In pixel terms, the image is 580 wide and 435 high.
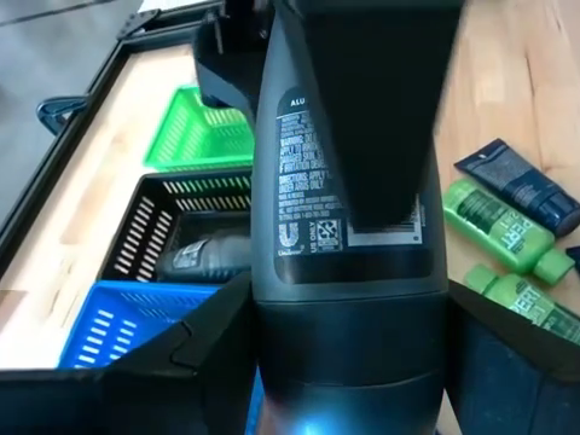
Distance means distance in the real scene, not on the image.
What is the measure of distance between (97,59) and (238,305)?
3.037m

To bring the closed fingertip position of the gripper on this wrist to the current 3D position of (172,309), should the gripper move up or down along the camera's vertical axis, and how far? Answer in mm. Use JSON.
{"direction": "down", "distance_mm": 55}

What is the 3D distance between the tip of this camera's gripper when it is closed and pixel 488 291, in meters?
0.191

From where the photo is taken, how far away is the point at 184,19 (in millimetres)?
616

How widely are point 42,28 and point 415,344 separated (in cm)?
399.3

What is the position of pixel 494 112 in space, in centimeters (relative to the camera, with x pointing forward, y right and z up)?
(35.6, 19.2, 9.8)

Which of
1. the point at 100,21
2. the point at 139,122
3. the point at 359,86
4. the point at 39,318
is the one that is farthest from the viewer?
the point at 100,21

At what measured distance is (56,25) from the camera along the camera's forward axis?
3.150 m

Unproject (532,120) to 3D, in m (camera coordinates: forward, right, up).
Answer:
(0.340, 0.218, 0.087)

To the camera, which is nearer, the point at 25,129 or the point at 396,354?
the point at 396,354

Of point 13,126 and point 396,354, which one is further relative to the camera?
point 13,126

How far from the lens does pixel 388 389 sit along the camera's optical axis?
77mm

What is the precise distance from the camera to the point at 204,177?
355 mm

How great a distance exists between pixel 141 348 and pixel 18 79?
11.441ft

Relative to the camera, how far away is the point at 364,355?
3.00 inches

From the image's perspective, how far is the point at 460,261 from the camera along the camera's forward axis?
291 mm

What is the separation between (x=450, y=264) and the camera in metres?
0.293

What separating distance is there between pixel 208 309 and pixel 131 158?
0.450 meters

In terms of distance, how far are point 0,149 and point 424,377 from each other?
2.910m

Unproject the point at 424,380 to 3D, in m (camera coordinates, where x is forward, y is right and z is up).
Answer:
(0.080, 0.028, -0.034)

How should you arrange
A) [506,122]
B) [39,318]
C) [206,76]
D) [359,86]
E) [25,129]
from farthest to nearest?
[25,129]
[39,318]
[506,122]
[206,76]
[359,86]

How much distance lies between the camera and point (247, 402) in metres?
0.087

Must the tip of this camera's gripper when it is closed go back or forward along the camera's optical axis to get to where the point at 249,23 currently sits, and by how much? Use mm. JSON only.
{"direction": "forward", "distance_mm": 36}

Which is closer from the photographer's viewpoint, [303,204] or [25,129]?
[303,204]

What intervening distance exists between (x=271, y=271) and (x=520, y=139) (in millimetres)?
333

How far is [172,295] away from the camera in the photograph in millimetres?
294

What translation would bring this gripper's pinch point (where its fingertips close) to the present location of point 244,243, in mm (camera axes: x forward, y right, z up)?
(202, -50, 0)
